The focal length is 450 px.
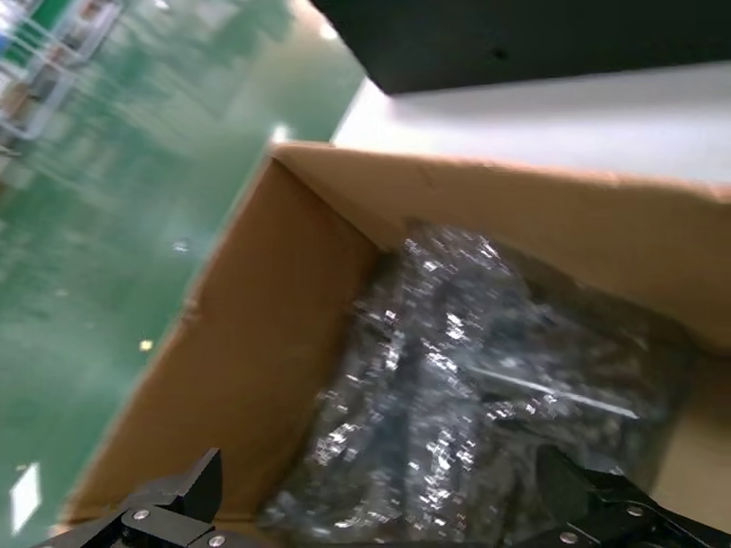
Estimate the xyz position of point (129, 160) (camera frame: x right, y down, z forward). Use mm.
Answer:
(-1598, -768, 3055)

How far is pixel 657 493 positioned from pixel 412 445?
5.06 inches

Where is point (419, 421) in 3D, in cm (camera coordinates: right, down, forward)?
(3.4, 8.9, 26.8)

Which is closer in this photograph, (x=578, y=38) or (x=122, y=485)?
(x=122, y=485)

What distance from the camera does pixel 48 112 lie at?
178.56 inches

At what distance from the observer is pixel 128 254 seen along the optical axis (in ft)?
8.20

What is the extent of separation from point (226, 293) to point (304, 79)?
2226mm

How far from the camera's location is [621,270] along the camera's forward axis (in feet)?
0.63

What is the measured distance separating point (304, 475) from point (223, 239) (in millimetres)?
174

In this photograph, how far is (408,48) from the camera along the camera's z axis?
40.8cm

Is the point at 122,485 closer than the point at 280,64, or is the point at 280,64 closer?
the point at 122,485

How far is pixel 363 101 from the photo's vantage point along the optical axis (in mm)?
515

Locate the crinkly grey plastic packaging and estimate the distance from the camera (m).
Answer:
(480, 387), 0.254 m

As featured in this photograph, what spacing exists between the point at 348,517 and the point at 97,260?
9.473 feet

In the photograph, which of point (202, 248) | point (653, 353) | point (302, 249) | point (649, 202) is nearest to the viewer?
point (649, 202)

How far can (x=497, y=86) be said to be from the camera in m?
0.41

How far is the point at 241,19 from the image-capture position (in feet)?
9.82

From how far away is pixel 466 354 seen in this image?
0.26 metres
